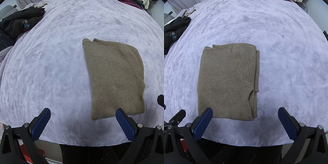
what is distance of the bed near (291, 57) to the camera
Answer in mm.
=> 244 millimetres.
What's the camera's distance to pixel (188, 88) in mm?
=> 295 millimetres.
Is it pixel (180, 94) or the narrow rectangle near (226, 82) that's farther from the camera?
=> Pixel (180, 94).
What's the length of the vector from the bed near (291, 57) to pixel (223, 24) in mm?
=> 380 millimetres.
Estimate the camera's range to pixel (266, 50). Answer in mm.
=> 262 millimetres.
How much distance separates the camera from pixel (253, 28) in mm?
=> 291 millimetres.
